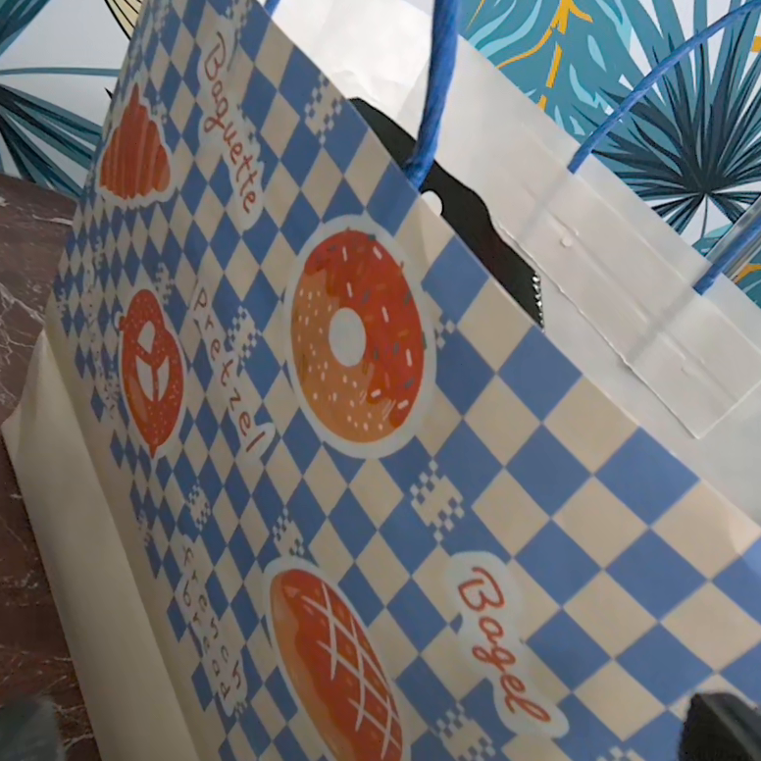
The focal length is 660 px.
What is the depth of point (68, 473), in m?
0.306
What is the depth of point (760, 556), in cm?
10.2
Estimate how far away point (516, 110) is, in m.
0.318
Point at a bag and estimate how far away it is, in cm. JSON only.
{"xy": [451, 578], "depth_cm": 13.5}
